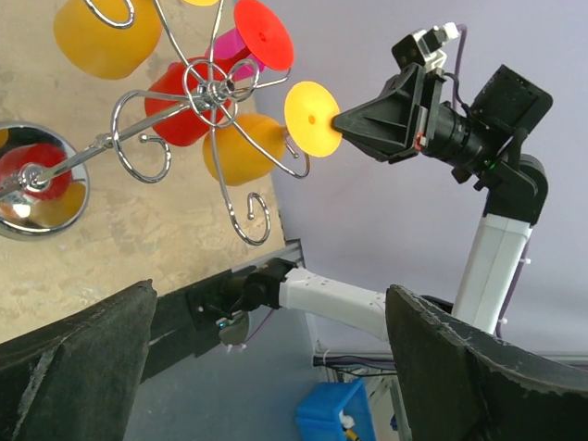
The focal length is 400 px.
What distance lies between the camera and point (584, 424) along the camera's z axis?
0.05m

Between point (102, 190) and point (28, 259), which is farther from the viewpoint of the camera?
point (102, 190)

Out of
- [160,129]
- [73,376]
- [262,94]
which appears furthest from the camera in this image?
[262,94]

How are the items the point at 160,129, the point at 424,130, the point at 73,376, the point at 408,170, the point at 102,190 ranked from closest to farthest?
1. the point at 73,376
2. the point at 424,130
3. the point at 160,129
4. the point at 102,190
5. the point at 408,170

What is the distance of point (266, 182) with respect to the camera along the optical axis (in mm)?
939

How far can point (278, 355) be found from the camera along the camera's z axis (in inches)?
34.20

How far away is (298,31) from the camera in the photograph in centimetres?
92.4

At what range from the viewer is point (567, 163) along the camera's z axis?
0.70 meters

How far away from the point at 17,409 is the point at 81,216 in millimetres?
535

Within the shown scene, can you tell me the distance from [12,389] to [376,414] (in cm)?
118.1

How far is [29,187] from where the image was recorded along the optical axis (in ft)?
1.55

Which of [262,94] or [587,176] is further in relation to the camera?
[262,94]

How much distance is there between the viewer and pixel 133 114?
64.6 cm

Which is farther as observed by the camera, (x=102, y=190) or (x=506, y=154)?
(x=102, y=190)

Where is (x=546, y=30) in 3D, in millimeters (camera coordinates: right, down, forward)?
(437, -329, 684)

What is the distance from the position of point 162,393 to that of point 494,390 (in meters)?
0.63

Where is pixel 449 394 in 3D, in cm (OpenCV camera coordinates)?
(3.5, 3.9, 8.9)

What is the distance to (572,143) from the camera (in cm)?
68.9

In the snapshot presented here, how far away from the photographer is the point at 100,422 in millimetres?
101

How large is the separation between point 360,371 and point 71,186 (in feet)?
2.54

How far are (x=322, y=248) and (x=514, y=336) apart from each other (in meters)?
0.45

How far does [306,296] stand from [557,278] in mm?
477

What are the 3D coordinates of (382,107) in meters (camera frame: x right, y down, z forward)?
(0.095, -0.121, 0.425)
